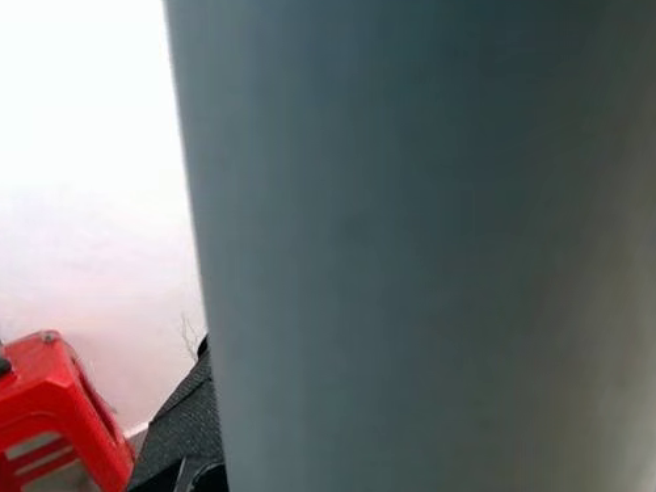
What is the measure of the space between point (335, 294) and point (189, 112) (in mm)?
23

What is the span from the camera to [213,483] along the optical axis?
0.064m

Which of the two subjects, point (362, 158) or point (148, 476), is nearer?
point (362, 158)

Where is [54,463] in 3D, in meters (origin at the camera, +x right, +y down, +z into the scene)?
(-0.558, 0.445, 1.073)

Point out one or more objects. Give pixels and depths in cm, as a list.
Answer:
- red plastic stool (19, 465): 106.1 cm

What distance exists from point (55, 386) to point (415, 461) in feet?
3.537

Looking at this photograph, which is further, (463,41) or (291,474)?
(291,474)

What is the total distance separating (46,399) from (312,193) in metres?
1.101

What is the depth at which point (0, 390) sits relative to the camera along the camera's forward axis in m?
0.960

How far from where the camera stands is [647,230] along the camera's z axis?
45 millimetres

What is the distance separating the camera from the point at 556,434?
0.171ft

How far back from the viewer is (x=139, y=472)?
0.066 m

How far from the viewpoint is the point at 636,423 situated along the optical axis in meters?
0.054

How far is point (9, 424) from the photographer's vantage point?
95.5cm

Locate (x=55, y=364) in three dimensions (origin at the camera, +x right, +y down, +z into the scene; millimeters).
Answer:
(-533, 232, 1032)

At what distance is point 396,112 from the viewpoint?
1.63 inches
